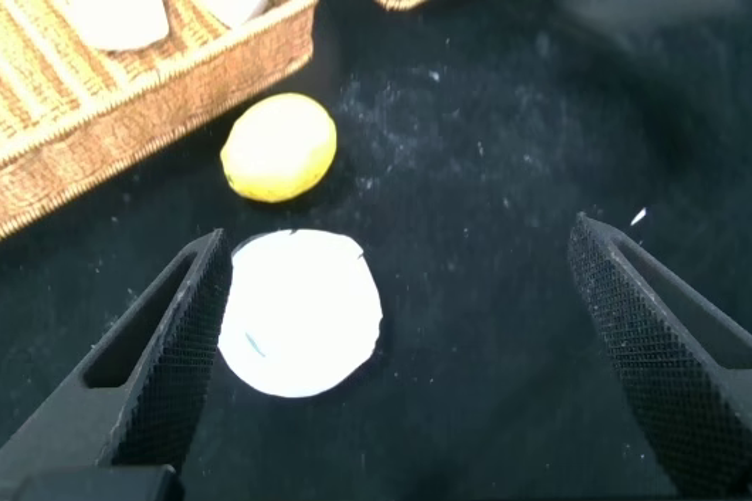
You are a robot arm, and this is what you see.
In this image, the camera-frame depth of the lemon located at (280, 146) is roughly 29.0 centimeters.
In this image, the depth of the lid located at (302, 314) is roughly 28.5 centimeters.
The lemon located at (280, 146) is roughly 8.0 centimeters across.
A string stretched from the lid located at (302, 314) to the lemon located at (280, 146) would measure 10.6 centimeters.
